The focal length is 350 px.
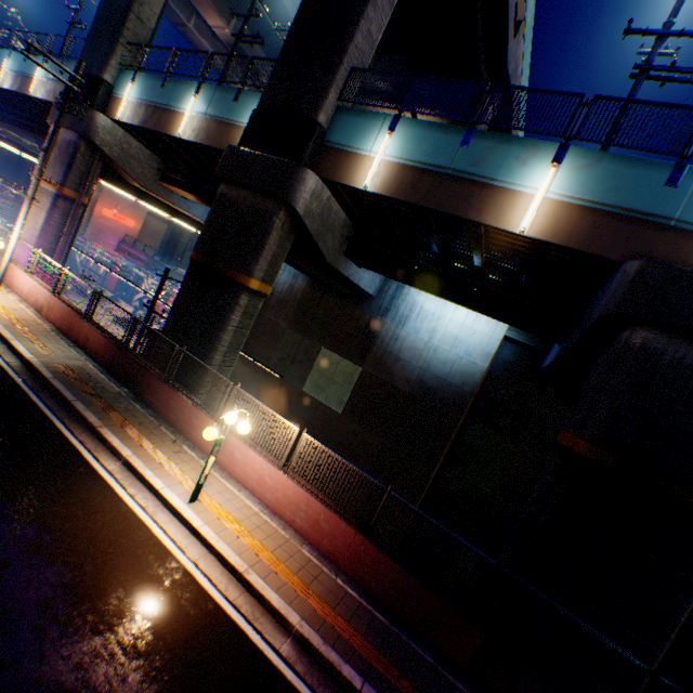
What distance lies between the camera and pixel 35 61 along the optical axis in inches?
500

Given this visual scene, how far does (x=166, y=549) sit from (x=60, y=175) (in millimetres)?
20399

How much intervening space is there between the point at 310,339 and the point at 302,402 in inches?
156

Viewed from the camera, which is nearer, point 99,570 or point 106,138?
point 99,570

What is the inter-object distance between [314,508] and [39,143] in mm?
52645

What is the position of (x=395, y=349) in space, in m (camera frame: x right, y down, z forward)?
(2.78, 0.15, 19.55)

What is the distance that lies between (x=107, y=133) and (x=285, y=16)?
17.0 m

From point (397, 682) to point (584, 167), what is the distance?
12.0 meters

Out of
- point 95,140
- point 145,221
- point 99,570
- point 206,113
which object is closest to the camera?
point 99,570

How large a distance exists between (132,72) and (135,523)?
70.3 feet

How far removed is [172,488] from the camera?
26.4 feet

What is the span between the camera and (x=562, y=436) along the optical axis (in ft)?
27.0

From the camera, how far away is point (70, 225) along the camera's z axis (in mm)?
18641

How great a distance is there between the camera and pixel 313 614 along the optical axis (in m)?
6.53

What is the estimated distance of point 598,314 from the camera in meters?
8.20

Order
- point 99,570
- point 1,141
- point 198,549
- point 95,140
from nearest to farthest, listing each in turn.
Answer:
point 99,570
point 198,549
point 95,140
point 1,141

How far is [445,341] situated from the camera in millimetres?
18484

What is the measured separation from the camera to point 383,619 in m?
7.16

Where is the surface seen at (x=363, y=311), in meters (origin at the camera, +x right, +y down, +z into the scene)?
(1.00, -2.09, 20.61)

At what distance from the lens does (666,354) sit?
7.27 m

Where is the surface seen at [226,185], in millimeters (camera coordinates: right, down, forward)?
(-4481, -6022, 12977)

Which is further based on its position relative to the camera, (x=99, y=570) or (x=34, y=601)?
(x=99, y=570)

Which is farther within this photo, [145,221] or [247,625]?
[145,221]
